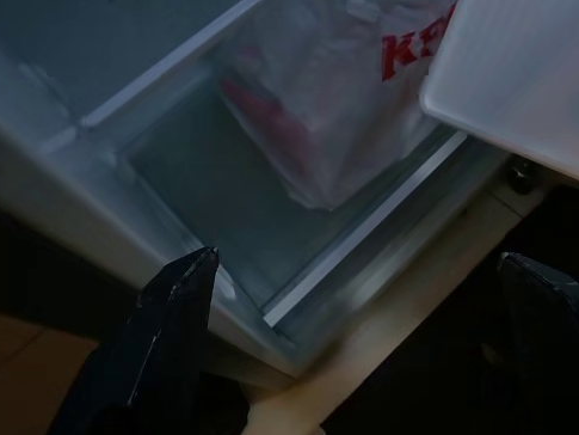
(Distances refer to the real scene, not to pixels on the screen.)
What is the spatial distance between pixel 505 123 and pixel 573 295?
20.7cm

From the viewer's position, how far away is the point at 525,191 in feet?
2.321

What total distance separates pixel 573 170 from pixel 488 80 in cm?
6.7

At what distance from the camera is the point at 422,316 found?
2.259 feet

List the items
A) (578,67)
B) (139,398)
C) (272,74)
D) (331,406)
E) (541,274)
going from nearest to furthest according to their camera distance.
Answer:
(139,398), (541,274), (578,67), (272,74), (331,406)

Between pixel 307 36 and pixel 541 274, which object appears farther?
pixel 307 36

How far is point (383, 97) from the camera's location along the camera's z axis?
16.38 inches

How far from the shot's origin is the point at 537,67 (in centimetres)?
24.3

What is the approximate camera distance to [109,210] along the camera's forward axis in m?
0.177

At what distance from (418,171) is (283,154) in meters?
0.146

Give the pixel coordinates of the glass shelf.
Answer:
(208,187)

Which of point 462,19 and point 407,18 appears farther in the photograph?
point 407,18

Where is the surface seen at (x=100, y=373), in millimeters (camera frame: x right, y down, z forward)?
(-27, 22, 71)

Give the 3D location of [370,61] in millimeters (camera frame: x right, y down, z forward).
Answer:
(69, -132, 405)

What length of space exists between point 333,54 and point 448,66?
143 millimetres

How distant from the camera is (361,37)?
1.334 ft

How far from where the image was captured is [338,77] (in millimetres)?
397

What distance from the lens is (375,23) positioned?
0.415 meters
